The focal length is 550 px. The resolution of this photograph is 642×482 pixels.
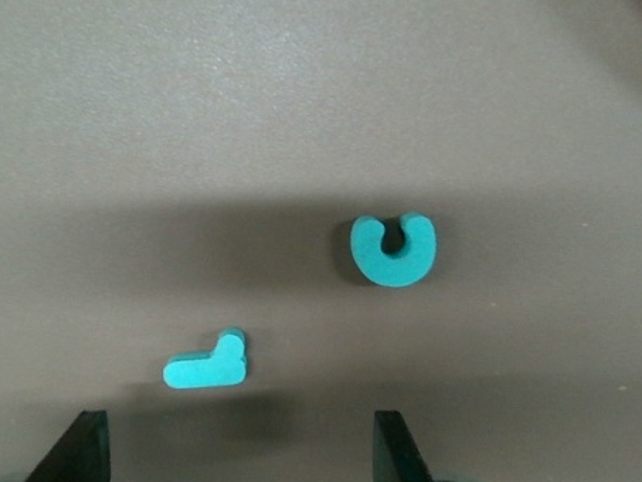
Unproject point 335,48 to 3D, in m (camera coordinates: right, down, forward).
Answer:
(0.004, -0.058, 0.163)

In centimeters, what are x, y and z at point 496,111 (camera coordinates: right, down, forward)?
(5.3, -4.0, 17.1)

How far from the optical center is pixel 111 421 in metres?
0.176

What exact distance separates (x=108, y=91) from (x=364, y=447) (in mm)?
140

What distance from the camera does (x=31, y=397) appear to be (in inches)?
6.78

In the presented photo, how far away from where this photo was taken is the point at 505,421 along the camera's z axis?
0.189 metres

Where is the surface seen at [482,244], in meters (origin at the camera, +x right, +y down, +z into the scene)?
(0.050, 0.001, 0.178)

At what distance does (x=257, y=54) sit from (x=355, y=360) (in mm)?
101

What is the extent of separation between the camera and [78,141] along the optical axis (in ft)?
0.527

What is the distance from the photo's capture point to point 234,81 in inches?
6.39

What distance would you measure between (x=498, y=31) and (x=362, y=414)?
127 millimetres

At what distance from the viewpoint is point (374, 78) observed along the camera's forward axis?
0.166m

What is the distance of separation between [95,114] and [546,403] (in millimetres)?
172

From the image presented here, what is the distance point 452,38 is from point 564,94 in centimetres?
3.9

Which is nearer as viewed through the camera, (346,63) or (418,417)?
(346,63)

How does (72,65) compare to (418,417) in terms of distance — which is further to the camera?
(418,417)

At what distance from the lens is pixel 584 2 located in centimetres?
16.8

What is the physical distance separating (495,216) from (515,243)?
11mm

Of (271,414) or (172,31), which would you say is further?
(271,414)

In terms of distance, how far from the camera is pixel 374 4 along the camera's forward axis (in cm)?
16.2

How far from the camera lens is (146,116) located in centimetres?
16.1
